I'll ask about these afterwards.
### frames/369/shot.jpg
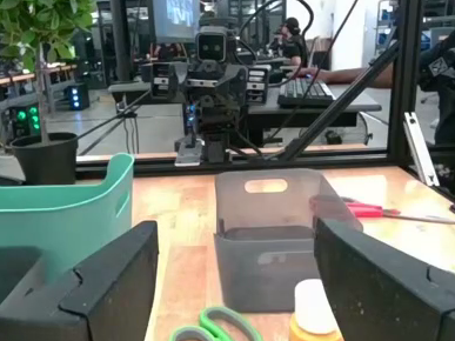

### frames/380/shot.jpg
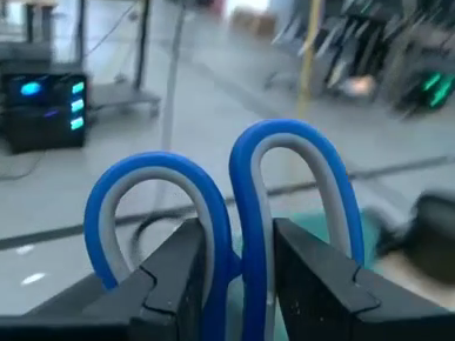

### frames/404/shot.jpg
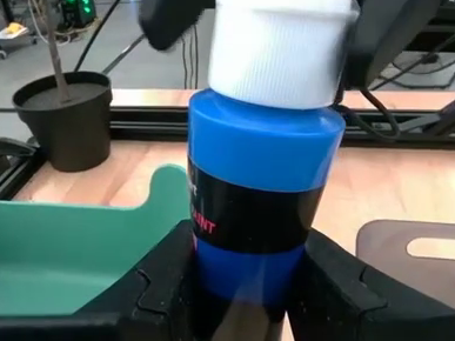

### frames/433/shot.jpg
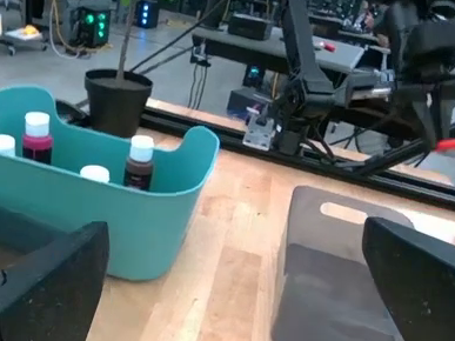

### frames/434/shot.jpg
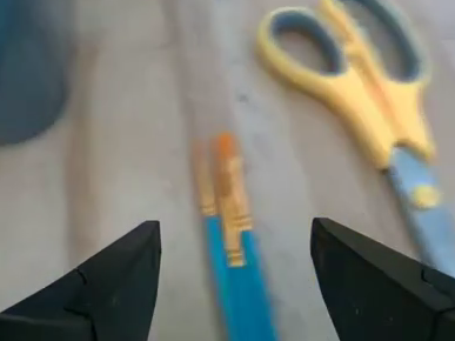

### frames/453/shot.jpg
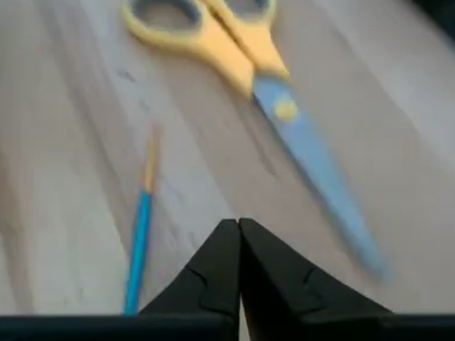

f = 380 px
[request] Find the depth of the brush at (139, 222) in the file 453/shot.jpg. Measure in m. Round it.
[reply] Looks like 0.16 meters.
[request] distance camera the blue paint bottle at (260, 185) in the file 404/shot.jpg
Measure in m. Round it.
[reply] Depth: 0.07 meters.
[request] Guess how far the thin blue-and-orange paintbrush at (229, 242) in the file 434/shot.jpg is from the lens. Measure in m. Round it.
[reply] 0.14 meters.
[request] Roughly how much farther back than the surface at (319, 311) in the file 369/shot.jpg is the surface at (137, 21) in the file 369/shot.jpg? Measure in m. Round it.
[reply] Something like 0.88 meters.
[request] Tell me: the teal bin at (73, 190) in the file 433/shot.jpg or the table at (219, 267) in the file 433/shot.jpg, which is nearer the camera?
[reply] The teal bin is closer to the camera.
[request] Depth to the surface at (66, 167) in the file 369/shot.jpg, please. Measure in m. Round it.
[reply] I'd estimate 0.68 meters.
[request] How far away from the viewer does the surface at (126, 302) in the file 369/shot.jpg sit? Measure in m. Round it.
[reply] That's 0.08 meters.
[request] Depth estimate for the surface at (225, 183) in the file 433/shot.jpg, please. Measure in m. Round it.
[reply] 0.61 meters, roughly.
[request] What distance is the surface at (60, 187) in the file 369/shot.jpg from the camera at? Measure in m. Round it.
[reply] I'd estimate 0.52 meters.
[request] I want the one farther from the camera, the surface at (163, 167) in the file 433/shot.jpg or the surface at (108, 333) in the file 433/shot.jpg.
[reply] It would be the surface at (163, 167) in the file 433/shot.jpg.
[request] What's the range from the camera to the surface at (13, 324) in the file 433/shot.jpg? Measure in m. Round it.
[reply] 0.06 meters or so.
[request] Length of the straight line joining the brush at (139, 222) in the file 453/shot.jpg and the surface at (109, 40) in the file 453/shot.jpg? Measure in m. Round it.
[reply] Roughly 0.10 meters.
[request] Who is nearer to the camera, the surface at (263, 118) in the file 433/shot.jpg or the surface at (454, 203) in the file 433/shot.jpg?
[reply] The surface at (454, 203) in the file 433/shot.jpg is in front.
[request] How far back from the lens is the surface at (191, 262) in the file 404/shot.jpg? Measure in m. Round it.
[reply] Roughly 0.08 meters from the viewpoint.
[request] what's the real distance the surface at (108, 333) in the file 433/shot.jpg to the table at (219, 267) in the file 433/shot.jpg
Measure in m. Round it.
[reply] approx 0.15 meters
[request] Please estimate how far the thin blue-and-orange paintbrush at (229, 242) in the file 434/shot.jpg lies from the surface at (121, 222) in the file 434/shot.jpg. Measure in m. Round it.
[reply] Looks like 0.04 meters.
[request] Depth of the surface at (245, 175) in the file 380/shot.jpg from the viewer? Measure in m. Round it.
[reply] The surface at (245, 175) in the file 380/shot.jpg sits about 0.10 meters away.
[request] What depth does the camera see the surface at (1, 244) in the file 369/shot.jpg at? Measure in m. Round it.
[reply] That's 0.34 meters.
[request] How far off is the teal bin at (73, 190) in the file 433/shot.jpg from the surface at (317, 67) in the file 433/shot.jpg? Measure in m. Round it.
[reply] It's about 0.50 meters.
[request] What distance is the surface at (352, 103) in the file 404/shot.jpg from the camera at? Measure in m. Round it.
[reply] Roughly 0.58 meters.
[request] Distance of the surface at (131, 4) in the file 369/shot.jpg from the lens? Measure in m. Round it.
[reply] It's about 1.15 meters away.
